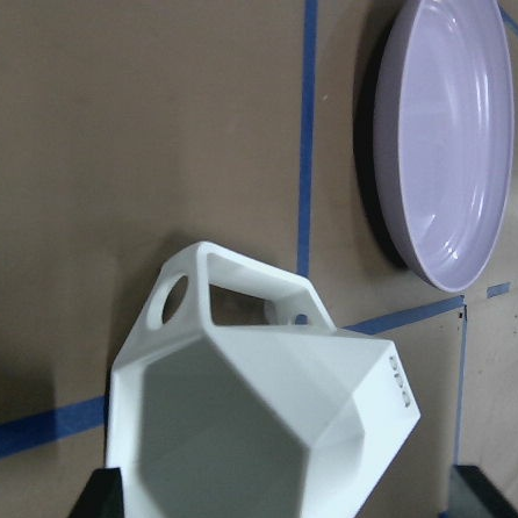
Should you shift left or right to be lined up with the round pale lavender glossy plate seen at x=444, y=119?
Right.
Tell me the up/down offset of the round pale lavender glossy plate relative to the end effector's line of sight in the wrist image. Use centimetres.
14.5 cm up.
Determine if the end effector, advanced 10 cm along its pointing direction, would still be short of the round pale lavender glossy plate. (yes/no)
Yes.
